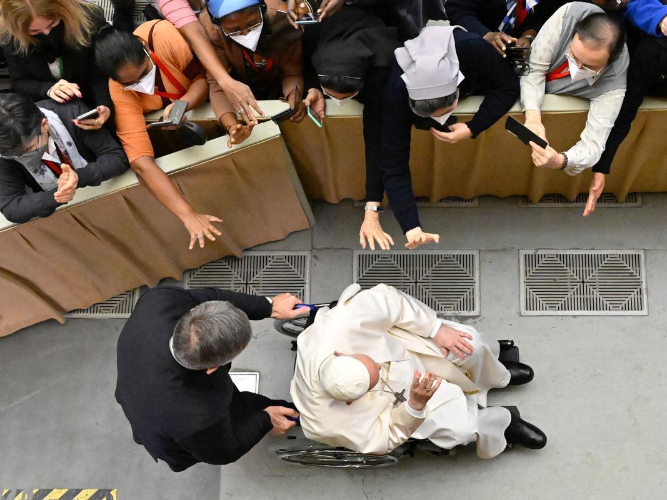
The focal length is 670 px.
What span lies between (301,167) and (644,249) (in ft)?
6.77

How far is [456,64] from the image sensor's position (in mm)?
2752

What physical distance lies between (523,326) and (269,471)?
1679 millimetres

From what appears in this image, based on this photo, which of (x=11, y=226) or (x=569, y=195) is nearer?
(x=11, y=226)

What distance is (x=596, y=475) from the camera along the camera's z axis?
3617mm

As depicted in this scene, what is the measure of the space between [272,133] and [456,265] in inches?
57.8

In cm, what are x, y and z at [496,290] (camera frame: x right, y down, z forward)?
(96, 24, 398)

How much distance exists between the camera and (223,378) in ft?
9.08

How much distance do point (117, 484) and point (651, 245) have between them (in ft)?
11.2

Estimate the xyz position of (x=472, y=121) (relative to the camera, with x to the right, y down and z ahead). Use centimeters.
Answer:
(64, -60, 313)

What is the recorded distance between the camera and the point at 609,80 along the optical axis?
2.96 m

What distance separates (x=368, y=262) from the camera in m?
4.12

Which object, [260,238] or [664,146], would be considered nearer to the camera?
[664,146]

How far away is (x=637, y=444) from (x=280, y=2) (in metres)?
2.94

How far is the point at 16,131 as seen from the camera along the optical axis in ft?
9.08

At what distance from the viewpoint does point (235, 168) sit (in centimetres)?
341

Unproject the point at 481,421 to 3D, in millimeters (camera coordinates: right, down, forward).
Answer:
(749, 867, 3399)

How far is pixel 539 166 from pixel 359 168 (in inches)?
38.7

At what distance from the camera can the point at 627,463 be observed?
361 cm

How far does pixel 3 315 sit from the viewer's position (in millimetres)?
3983

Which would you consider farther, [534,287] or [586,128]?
[534,287]
